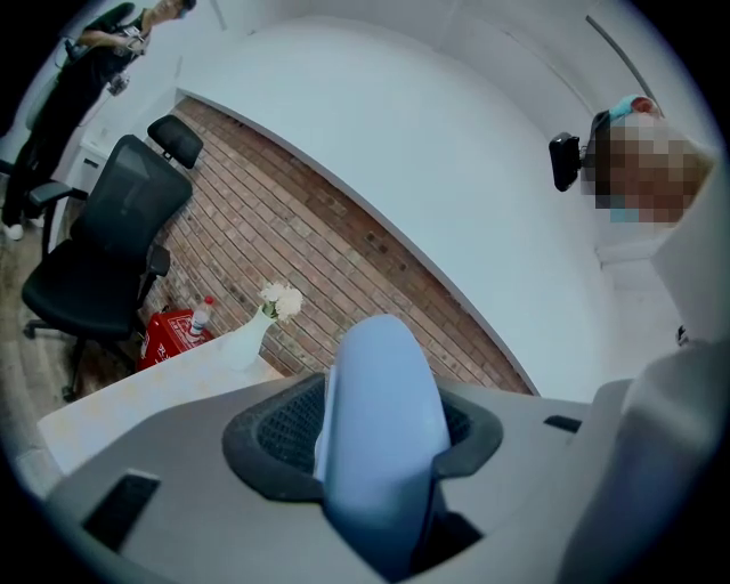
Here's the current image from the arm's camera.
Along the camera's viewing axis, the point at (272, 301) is 410 millimeters out.
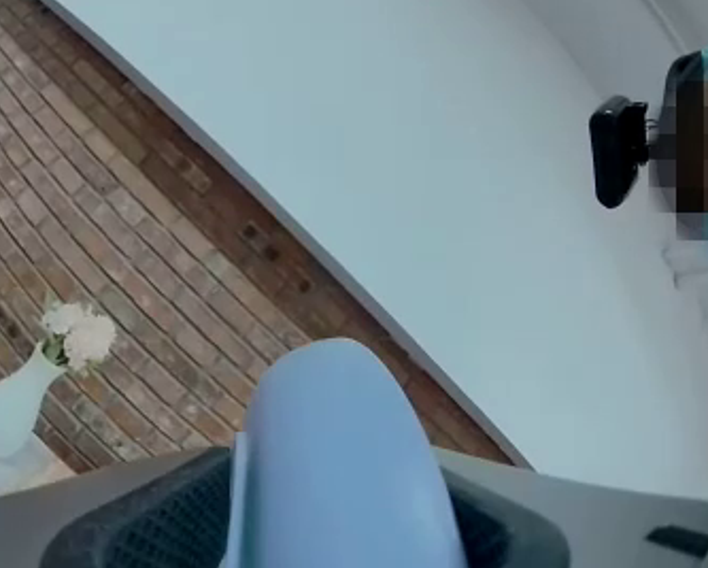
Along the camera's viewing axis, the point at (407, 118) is 814 millimeters out.
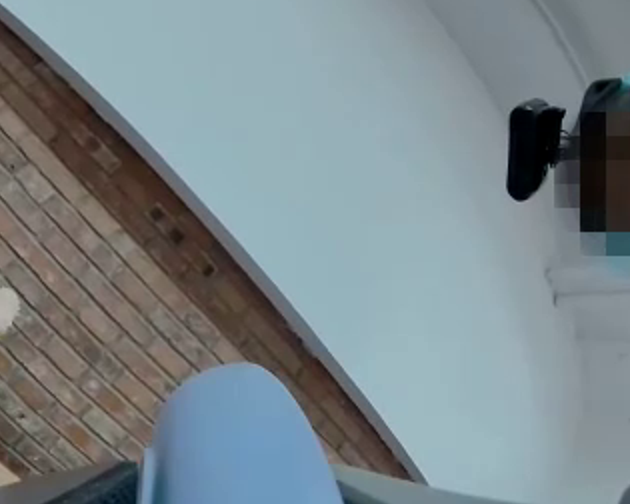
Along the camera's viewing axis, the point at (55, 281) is 532 millimeters out.
